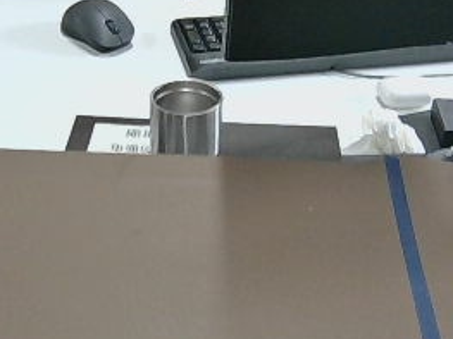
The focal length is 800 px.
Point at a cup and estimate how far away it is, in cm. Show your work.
Pixel: (185, 107)
Opposite edges: (150, 117), (219, 117)
Span in pixels = 219 − 150 = 69 px
Real span ≈ 5.3 cm
Distance = focal length × real span ÷ span in pixels = 800 × 5.3 ÷ 69 = 61.4 cm
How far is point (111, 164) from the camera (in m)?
0.574
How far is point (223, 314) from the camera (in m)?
0.458
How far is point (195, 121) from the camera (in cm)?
60.4
